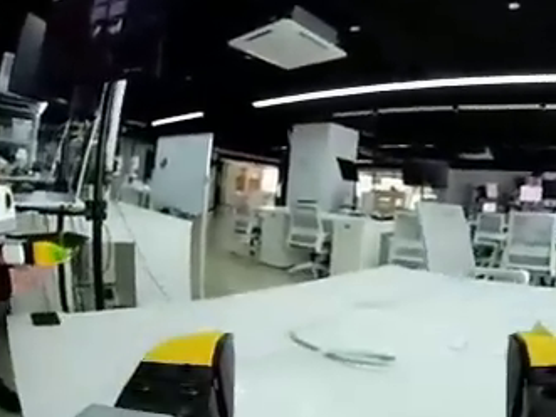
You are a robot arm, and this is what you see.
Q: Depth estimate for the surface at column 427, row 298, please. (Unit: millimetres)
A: Roughly 803 millimetres
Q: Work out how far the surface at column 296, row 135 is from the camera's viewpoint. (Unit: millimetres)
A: Roughly 5089 millimetres
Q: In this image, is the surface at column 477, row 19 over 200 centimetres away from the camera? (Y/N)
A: Y
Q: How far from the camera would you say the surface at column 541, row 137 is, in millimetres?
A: Roughly 4065 millimetres
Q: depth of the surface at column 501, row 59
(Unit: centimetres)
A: Roughly 319.3 centimetres
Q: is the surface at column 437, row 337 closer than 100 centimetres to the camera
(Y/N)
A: Y
